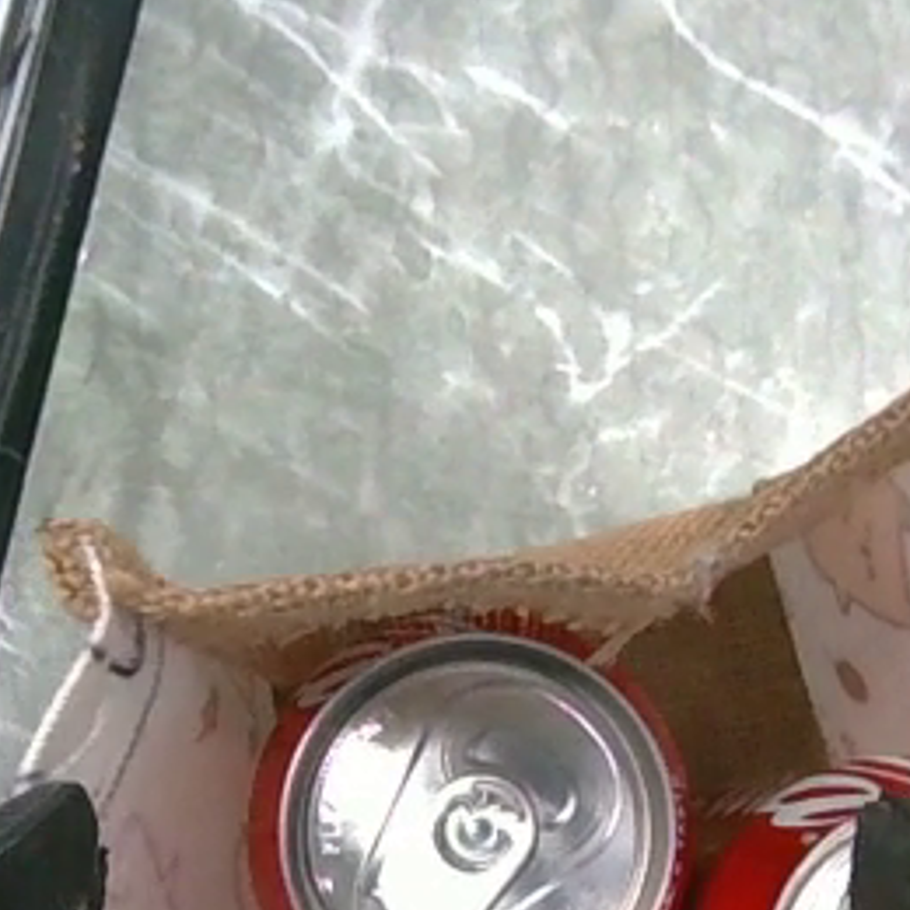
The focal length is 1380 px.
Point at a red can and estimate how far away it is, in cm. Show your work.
Position in the image: (467, 789)
Edge pixels: (250, 836), (684, 836)
Size in pixels = 684 - 250 = 434 px
Actual size: about 6.0 cm
Distance from the camera = focal length * actual size / size in pixels = 1380 * 6.0 / 434 = 19.1 cm
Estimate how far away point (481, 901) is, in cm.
18.7
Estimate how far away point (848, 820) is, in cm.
19.6
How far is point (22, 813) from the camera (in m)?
0.130
